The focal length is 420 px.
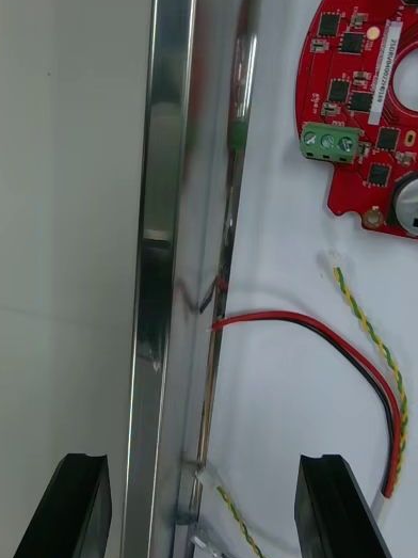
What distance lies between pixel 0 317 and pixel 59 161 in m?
0.072

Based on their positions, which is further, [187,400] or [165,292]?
[187,400]

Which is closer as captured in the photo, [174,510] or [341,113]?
[341,113]

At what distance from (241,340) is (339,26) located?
0.348 feet

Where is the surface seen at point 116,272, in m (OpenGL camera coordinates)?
(-0.035, 0.002, -0.160)

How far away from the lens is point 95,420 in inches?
7.25

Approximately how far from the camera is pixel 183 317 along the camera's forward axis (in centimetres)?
13.4

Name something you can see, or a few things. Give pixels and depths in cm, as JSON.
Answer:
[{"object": "board", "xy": [384, 102], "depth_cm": 12.1}]

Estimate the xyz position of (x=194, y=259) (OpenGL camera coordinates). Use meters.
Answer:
(-0.005, 0.006, -0.133)

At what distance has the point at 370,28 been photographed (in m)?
0.117

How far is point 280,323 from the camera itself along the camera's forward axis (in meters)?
0.151

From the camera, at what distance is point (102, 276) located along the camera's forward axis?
161mm

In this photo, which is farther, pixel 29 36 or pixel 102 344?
pixel 102 344

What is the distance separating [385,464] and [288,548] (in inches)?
2.32

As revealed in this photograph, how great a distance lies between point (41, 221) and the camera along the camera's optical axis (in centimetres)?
15.9

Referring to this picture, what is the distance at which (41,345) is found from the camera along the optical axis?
17.6cm

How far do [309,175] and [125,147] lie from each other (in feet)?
0.209

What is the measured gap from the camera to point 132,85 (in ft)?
0.452
